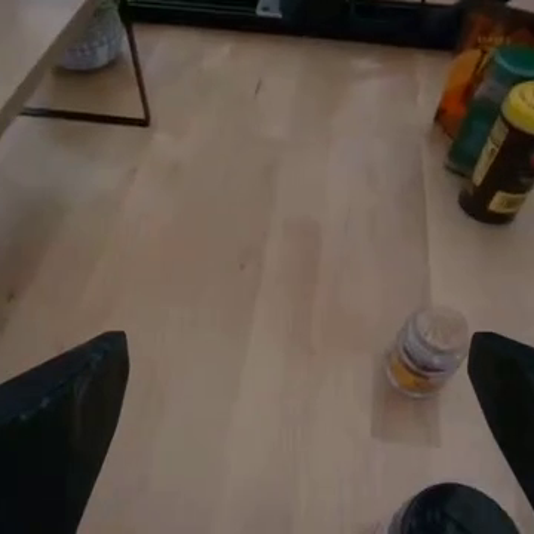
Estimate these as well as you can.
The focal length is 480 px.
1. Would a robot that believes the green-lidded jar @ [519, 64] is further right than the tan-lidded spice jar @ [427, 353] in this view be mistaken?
no
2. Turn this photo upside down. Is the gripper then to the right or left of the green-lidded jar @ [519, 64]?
right
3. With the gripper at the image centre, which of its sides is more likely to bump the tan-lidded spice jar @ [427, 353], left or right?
right
